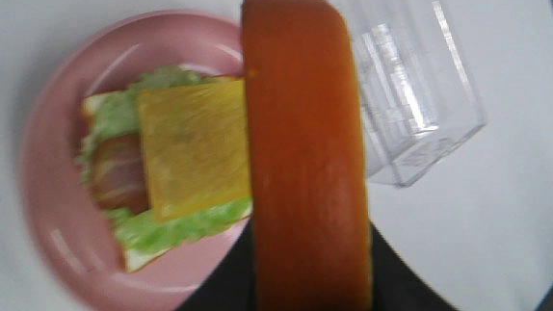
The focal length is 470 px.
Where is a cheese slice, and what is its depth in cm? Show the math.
Position in the image: (194, 125)
Edges: (189, 87), (202, 209)
Apparent span = sqrt((202 - 189)^2 + (209 - 87)^2) = 123 px
Actual span: about 7.8 cm
Distance = focal length * actual span / apparent span = 470 * 7.8 / 123 = 29.8 cm
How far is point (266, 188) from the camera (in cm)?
7.3
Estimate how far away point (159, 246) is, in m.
0.29
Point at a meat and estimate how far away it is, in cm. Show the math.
Position in the image: (118, 176)
Edges: (112, 138), (121, 206)
Apparent span = sqrt((121 - 112)^2 + (206 - 138)^2) = 69 px
Actual span: about 4.0 cm
Distance = focal length * actual span / apparent span = 470 * 4.0 / 69 = 27.2 cm
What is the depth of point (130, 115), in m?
0.29
